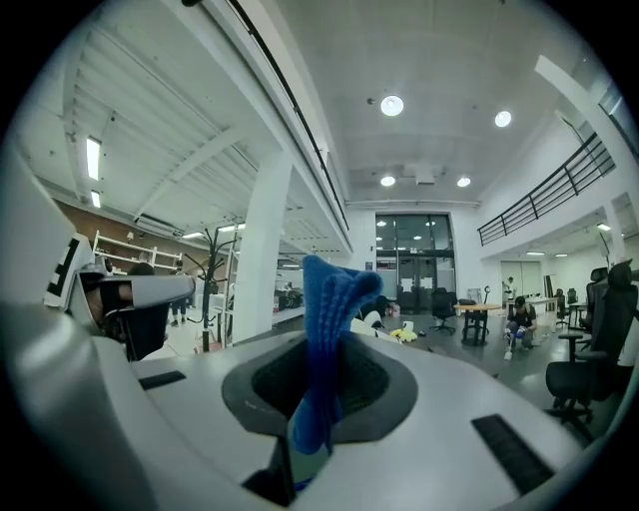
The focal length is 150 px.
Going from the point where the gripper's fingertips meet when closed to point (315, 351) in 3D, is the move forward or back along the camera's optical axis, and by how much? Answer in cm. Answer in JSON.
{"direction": "back", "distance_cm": 2.1}

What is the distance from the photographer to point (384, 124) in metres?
3.56

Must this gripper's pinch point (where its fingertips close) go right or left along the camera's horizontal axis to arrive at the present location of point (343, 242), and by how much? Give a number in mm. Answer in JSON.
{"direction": "right", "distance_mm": 640}

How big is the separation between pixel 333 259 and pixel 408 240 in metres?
3.42

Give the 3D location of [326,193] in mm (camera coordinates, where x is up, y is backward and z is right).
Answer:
(1099, -2492, 62)

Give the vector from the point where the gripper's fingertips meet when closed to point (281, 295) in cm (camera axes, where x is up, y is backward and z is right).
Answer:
(-44.4, -172.1, -52.6)

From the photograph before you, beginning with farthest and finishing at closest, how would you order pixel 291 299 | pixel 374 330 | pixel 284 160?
pixel 291 299 > pixel 284 160 > pixel 374 330

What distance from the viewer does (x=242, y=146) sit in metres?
1.47

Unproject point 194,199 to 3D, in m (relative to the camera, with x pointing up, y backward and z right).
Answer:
(1.196, -2.453, -2.684)

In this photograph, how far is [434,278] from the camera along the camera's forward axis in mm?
5357

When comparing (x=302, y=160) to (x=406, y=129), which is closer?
(x=302, y=160)

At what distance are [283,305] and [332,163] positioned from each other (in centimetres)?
458.9

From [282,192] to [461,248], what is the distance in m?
6.97

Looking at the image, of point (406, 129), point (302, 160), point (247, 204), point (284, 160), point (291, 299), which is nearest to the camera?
point (284, 160)

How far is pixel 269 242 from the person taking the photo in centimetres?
116.3

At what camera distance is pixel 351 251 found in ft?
20.43

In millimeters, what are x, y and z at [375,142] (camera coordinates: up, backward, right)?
(3925, -4285, 1798)

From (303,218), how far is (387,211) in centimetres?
478.3

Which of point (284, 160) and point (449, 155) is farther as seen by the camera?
point (449, 155)

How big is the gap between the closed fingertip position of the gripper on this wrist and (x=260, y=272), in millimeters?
1060

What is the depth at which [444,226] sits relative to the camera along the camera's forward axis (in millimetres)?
5554

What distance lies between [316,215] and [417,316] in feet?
17.84

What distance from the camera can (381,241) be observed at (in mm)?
6410

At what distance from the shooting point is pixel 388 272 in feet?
19.86

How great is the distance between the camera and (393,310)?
5.44 metres

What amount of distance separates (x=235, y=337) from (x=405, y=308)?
20.572ft

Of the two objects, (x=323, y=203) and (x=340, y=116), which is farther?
(x=340, y=116)
